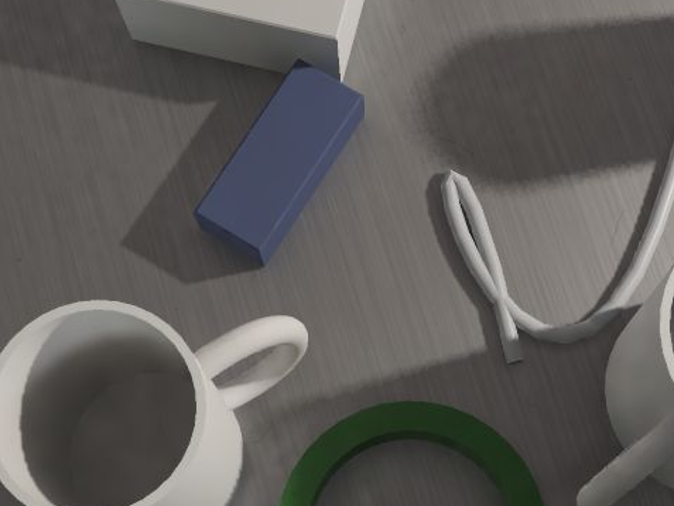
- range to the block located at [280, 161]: 20.6 inches
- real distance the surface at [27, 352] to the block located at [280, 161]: 5.5 inches
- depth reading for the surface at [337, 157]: 21.5 inches
